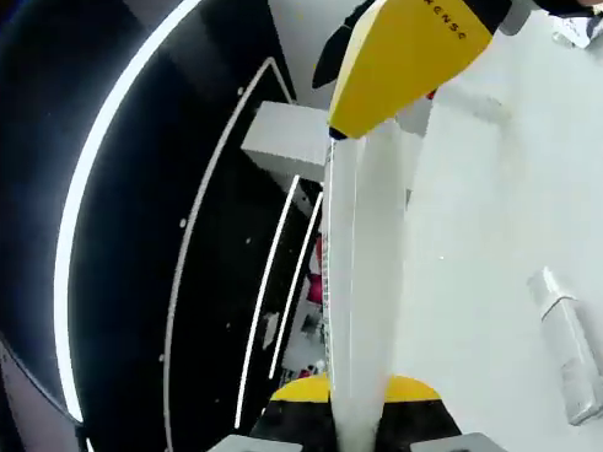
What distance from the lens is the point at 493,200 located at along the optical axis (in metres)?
0.286

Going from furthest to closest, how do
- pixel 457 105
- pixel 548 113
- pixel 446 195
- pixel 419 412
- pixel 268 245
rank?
pixel 268 245 > pixel 446 195 > pixel 457 105 > pixel 548 113 > pixel 419 412

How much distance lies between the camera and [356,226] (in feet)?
0.239

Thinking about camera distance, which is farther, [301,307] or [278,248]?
[301,307]

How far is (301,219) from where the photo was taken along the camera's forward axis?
18.345 ft

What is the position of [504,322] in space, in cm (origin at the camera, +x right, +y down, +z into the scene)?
(19.7, 9.2, 18.5)

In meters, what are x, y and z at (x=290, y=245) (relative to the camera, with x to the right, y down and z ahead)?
(-0.235, 0.399, 5.502)

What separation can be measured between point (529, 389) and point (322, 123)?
3.062 meters

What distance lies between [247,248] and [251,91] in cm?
239.6

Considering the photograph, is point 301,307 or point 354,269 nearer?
point 354,269

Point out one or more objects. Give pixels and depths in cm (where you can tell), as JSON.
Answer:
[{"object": "long white tube", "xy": [360, 315], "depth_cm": 7.0}, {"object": "white worktop", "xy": [495, 253], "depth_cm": 24.5}, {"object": "clear bottle", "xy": [566, 345]}]

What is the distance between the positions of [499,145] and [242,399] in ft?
19.374

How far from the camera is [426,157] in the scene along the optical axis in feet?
2.861

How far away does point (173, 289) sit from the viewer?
2.598 m

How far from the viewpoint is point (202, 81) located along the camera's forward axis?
216.1 cm

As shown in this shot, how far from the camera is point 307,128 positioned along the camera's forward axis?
114.23 inches

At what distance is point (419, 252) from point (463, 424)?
19.44 inches

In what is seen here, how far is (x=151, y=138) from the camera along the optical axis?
189.4cm
